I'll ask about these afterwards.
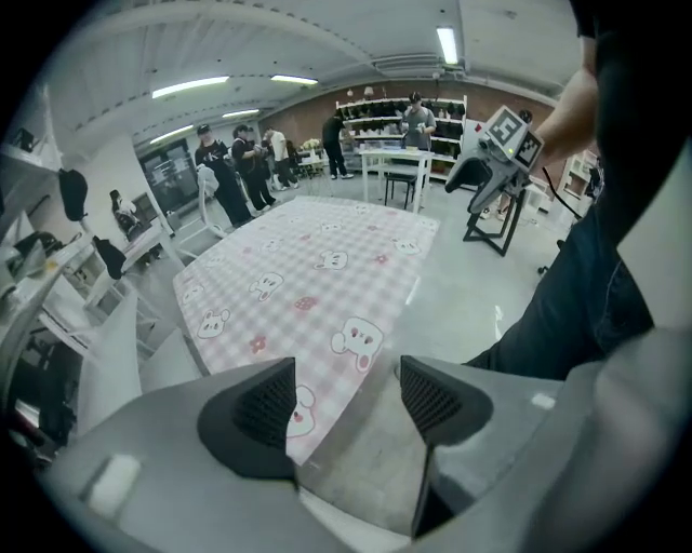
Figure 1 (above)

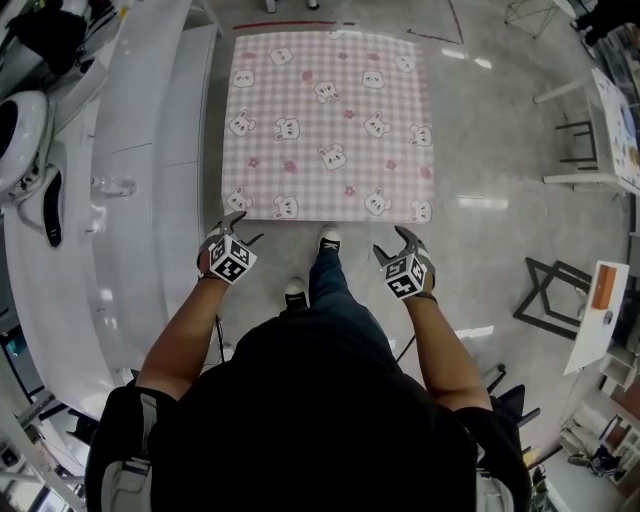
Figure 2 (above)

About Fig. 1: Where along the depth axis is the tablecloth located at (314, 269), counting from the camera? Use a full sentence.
The picture puts the tablecloth located at (314, 269) at a depth of 400 mm.
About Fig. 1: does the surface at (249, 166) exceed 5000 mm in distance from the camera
No.
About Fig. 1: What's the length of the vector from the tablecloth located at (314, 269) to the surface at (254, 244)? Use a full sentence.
The distance separating the tablecloth located at (314, 269) and the surface at (254, 244) is roughly 286 mm.
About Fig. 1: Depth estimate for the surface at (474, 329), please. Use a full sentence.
Relative to the camera, the surface at (474, 329) sits at a depth of 873 mm.
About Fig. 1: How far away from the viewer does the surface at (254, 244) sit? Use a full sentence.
The camera sees the surface at (254, 244) at a depth of 518 mm.
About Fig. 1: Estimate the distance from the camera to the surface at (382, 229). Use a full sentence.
The surface at (382, 229) appears at a camera distance of 504 mm.
